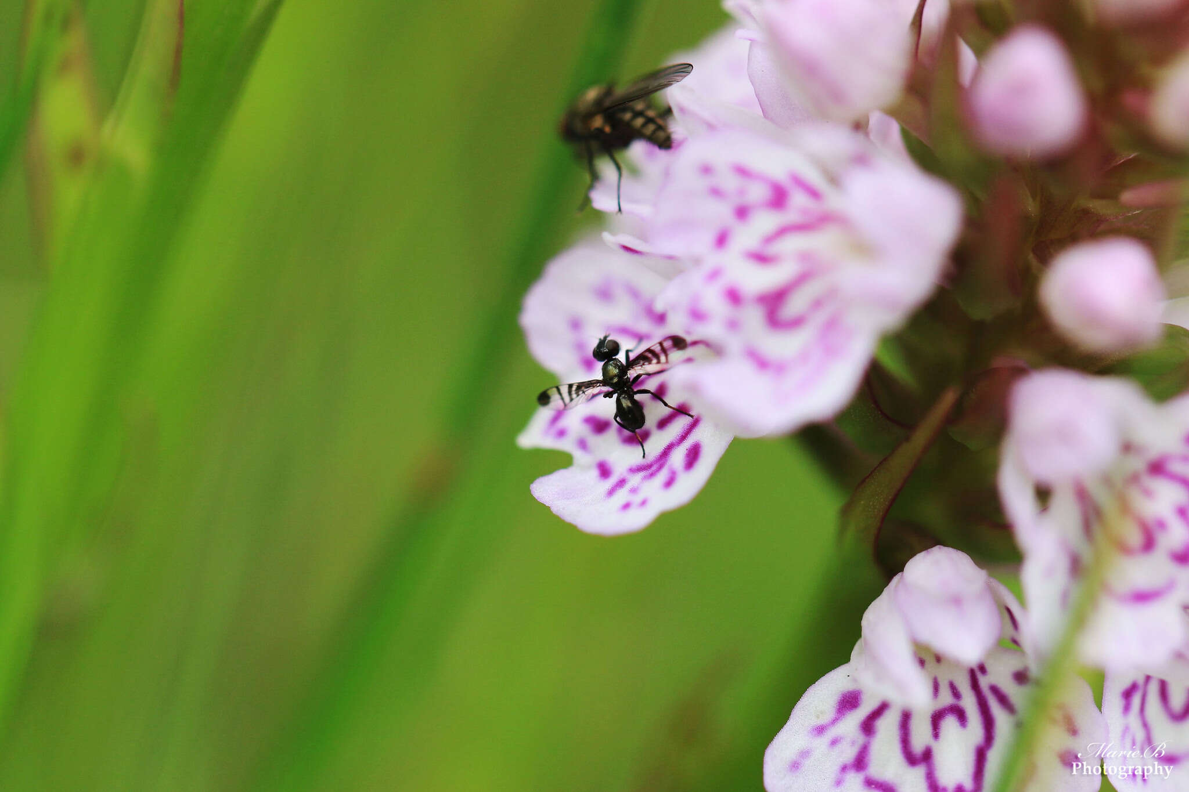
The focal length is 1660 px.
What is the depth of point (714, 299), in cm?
6.4
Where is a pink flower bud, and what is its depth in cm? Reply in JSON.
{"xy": [1027, 96], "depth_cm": 6.1}
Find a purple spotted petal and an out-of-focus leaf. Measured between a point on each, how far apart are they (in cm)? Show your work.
Purple spotted petal: pixel (796, 265), depth: about 6.5 cm
Out-of-focus leaf: pixel (892, 476), depth: about 6.6 cm
Offset across the image: about 0.9 cm
Depth offset = 6.6 - 6.5 = 0.1 cm
Total distance = sqrt(offset across the image^2 + depth offset^2) = sqrt(0.9^2 + 0.1^2) = 0.9 cm
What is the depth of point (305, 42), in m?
0.097
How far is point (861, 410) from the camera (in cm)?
6.8
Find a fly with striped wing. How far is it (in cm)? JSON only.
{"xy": [618, 382], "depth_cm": 7.4}
